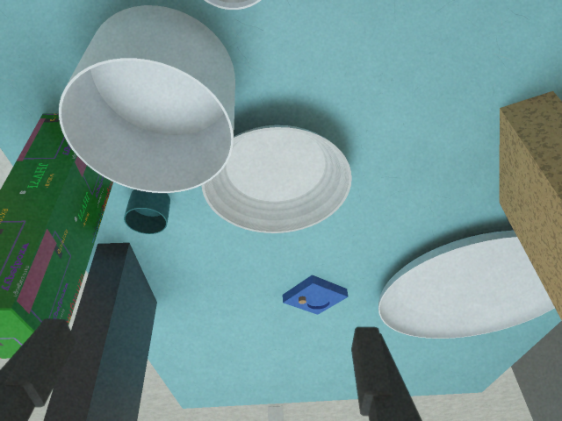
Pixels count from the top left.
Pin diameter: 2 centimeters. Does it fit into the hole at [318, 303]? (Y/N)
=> Y
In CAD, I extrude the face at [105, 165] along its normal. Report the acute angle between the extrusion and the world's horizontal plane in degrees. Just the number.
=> 0
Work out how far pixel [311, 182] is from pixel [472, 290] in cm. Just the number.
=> 33
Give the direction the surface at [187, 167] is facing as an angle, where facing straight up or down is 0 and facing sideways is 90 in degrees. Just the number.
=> 90
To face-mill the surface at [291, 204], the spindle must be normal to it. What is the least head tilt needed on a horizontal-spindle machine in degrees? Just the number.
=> 43
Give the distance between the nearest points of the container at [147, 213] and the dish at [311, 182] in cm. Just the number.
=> 5
